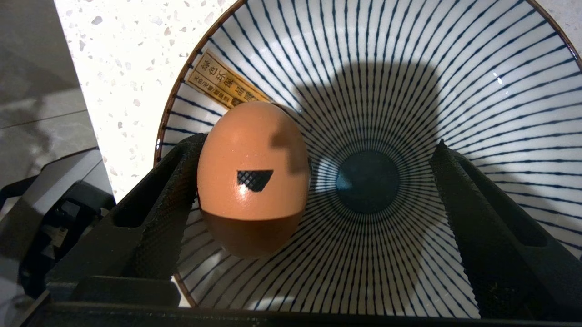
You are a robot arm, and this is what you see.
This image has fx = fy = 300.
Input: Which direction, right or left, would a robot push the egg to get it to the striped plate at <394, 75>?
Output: right
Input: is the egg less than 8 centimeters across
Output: Yes
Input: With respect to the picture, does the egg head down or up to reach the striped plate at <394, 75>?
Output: up
